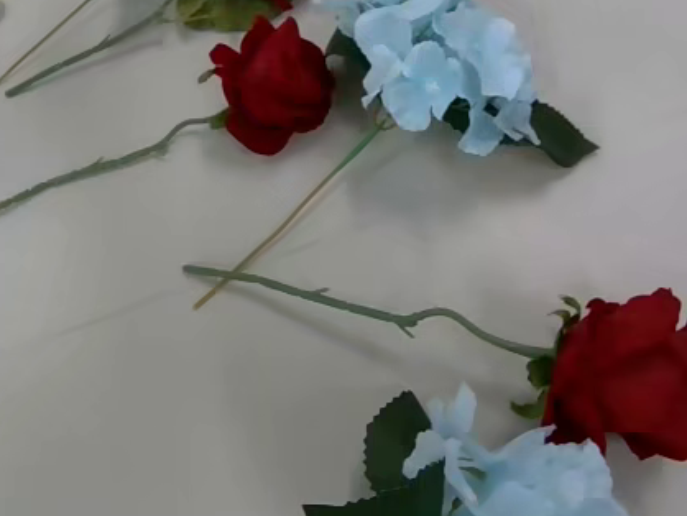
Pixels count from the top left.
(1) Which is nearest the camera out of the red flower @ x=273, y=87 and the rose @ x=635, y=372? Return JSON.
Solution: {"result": "rose"}
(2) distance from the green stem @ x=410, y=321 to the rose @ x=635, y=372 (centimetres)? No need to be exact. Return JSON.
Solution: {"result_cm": 13}
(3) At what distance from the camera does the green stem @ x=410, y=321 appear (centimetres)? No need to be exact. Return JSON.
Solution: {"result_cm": 39}
